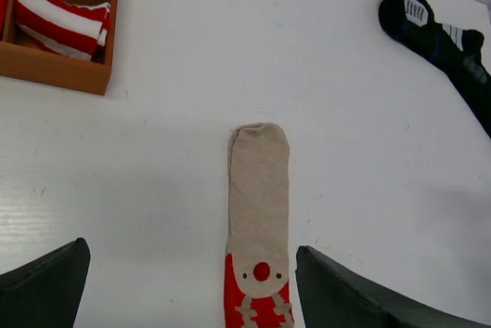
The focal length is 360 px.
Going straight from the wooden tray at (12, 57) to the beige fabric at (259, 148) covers 26.7 centimeters.
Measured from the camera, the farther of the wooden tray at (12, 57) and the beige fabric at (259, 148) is the beige fabric.
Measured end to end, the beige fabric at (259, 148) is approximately 19.9 centimeters.
